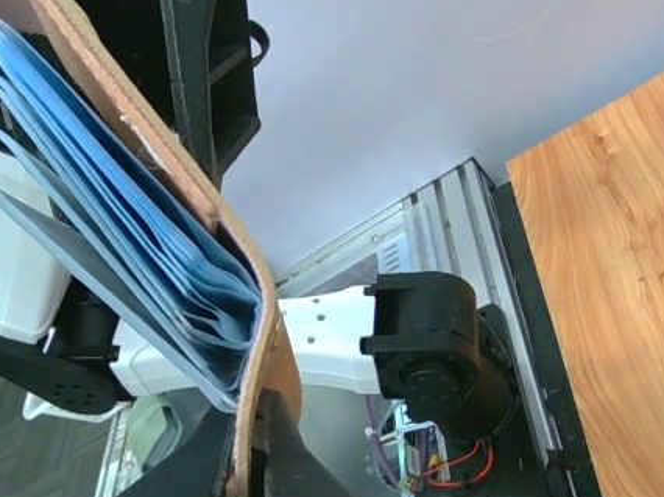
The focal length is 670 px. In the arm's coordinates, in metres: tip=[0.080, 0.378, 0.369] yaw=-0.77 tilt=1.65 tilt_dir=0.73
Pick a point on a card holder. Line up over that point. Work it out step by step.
Card holder: pixel (139, 243)
Spot straight below the gripper: below the image
Offset right in the image: about 0.009 m
Offset up in the image: about 0.006 m
Image right, in the arm's axes = (cos(yaw), sin(yaw)) = (cos(-0.77), sin(-0.77)) = (0.718, -0.696)
Image up, in the arm's axes = (-sin(yaw), cos(yaw)) = (0.696, 0.718)
Move = offset right * image right + offset up * image up = 0.009 * (0.718, -0.696) + 0.006 * (0.696, 0.718) = (0.011, -0.002) m
New position = tip + move = (0.080, 0.378) + (0.011, -0.002) = (0.091, 0.376) m
Length of the move = sqrt(0.011^2 + (-0.002)^2) = 0.011 m
Lined up before moving (within 0.02 m)? 0.011 < 0.02, so yes
